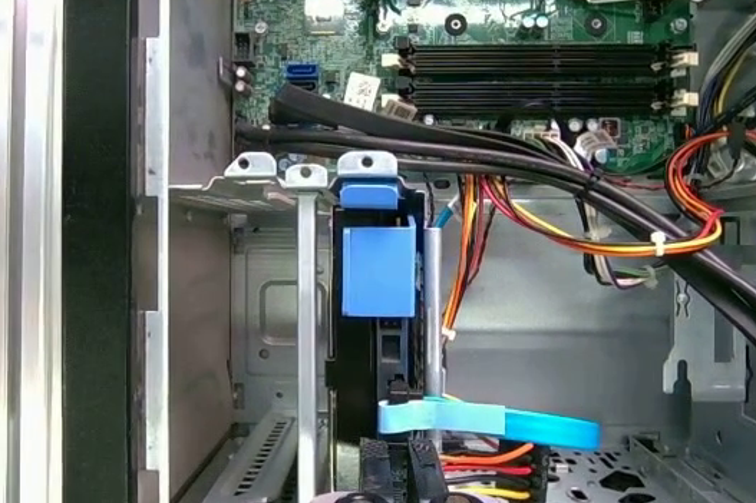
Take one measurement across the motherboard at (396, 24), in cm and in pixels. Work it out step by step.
Actual size ≈ 24.5 cm
Endpoints: (234, 20), (690, 33)
Size in pixels = √((690 - 234)² + (33 - 20)²) = 456 px
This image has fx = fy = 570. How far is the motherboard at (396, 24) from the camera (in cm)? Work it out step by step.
Distance from the camera = focal length × actual size / size in pixels = 570 × 24.5 / 456 = 30.6 cm
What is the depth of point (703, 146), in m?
0.284
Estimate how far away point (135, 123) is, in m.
0.153
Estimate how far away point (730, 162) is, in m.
0.277
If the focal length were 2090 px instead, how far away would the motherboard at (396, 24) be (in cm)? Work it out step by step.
Distance from the camera = focal length × actual size / size in pixels = 2090 × 24.5 / 456 = 112.3 cm
